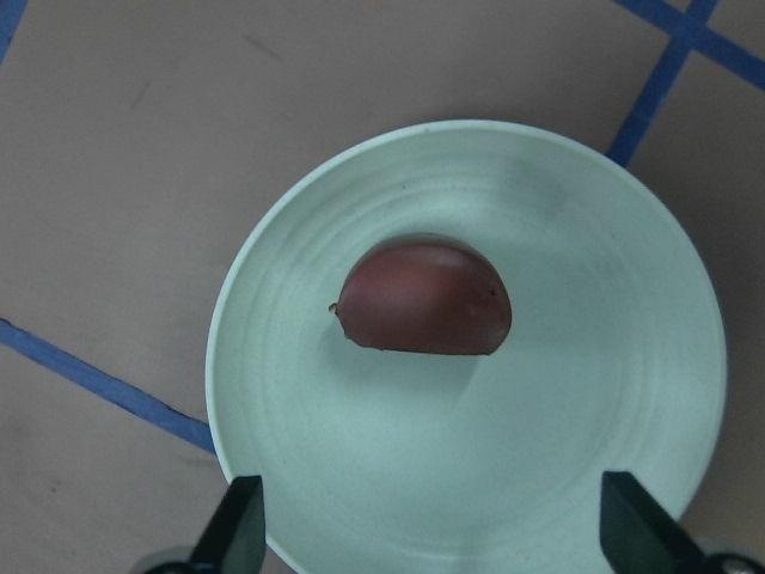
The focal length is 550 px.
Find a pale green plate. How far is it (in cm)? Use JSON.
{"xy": [402, 463], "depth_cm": 23.9}
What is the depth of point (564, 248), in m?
0.226
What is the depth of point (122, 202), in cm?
22.6
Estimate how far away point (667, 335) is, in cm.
22.2
